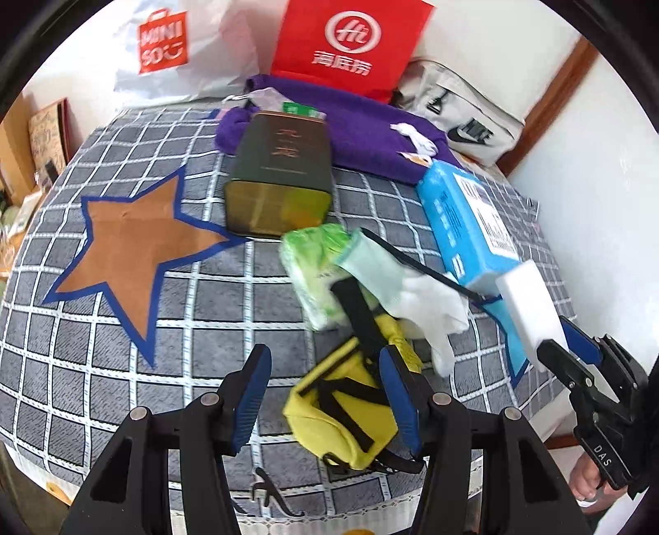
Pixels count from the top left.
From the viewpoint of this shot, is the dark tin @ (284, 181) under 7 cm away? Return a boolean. false
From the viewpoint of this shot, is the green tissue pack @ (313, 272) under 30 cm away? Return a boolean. true
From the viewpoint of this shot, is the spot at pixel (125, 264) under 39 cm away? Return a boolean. true
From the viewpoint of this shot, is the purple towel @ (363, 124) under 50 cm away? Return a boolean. true
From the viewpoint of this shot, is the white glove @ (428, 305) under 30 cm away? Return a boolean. true
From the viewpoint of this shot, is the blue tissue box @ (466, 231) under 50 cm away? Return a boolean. true
